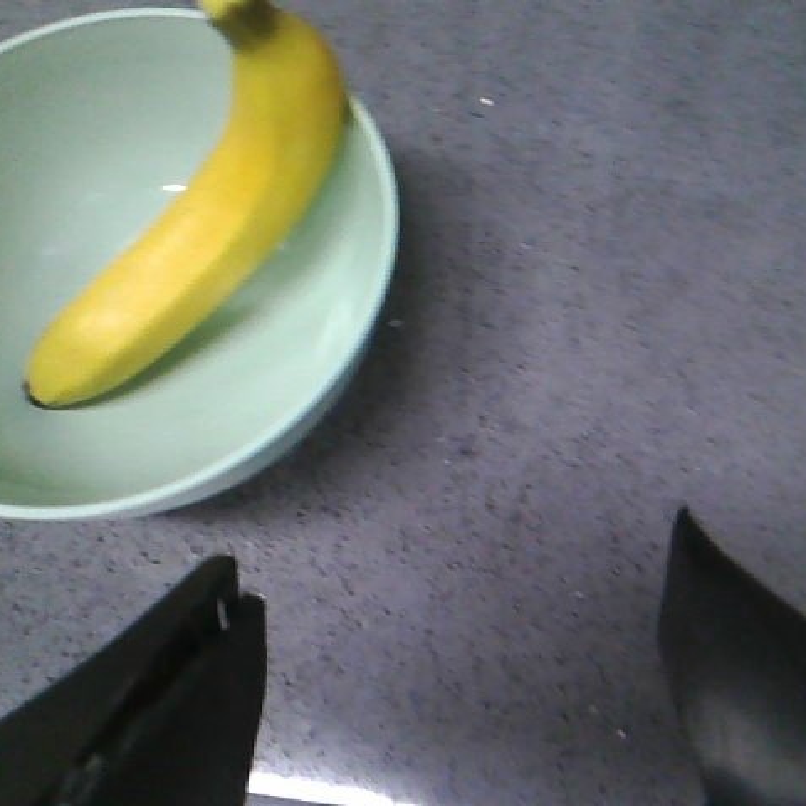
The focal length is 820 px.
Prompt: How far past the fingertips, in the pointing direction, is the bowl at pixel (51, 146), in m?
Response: Around 0.254 metres to go.

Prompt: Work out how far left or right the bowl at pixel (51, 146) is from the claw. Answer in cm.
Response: Probably 16.4 centimetres left.

